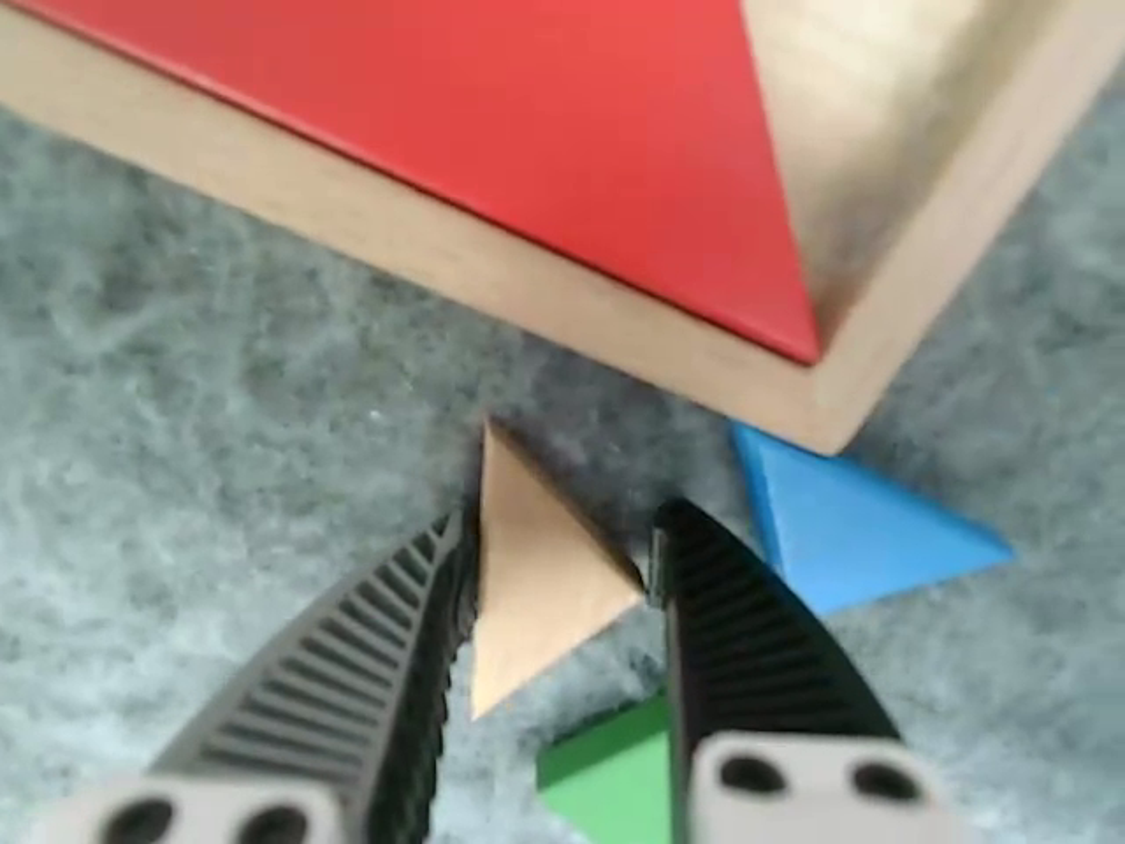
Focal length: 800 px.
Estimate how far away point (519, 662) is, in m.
0.12
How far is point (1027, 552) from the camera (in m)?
0.13
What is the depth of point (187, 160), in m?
0.09
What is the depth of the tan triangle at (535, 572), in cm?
11.8
